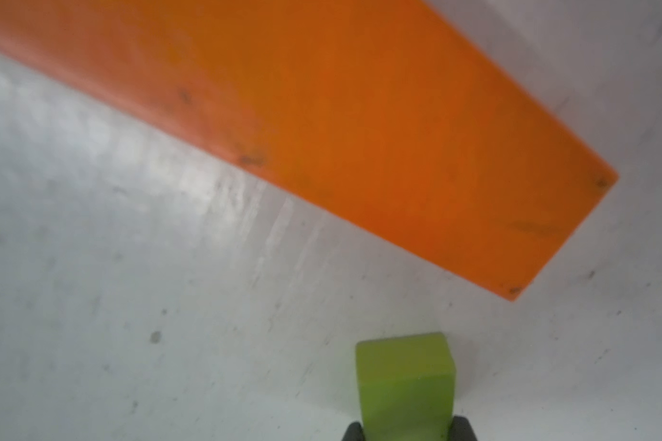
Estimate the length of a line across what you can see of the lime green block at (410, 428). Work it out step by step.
Real size ~ 2.2 cm
Opposite edges: (365, 434), (449, 424)
Size in the image = sqrt((449 - 365)**2 + (434 - 424)**2) = 85 px
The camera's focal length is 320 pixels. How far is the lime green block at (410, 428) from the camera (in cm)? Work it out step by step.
Depth = focal length * real size / size in the image = 320 * 2.2 / 85 = 8.3 cm
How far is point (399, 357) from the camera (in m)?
0.08
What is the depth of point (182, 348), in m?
0.07
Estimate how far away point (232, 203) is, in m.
0.06
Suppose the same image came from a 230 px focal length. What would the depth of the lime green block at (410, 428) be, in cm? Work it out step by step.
Depth = focal length * real size / size in the image = 230 * 2.2 / 85 = 6.0 cm
